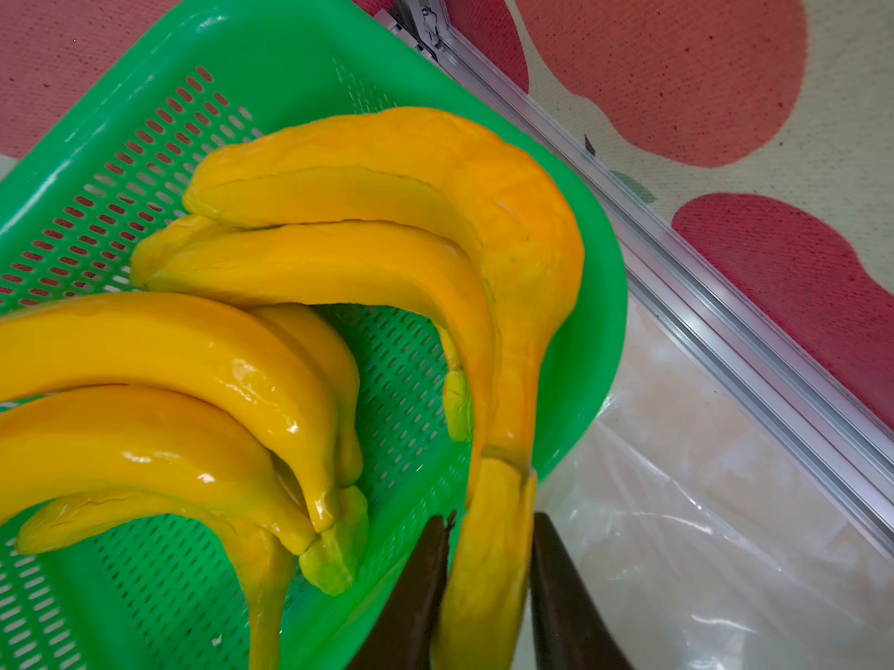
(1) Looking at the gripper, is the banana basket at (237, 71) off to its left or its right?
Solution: Left!
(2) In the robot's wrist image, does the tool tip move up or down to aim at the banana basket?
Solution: Up, in its own frame.
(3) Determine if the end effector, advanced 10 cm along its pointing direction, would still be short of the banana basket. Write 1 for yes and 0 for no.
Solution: 1
